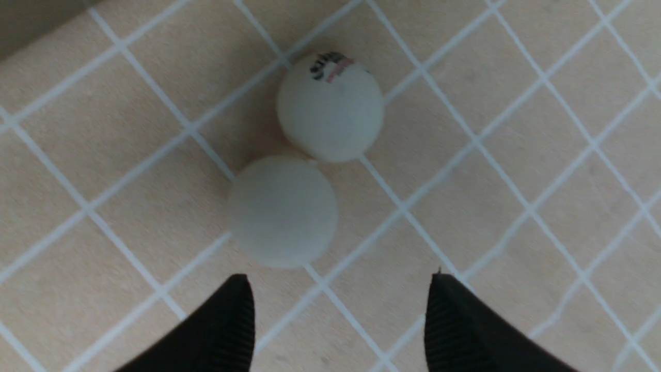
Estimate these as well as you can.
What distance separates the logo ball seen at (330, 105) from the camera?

0.159 m.

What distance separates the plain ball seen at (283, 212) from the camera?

0.152 m.

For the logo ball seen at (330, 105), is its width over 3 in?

No

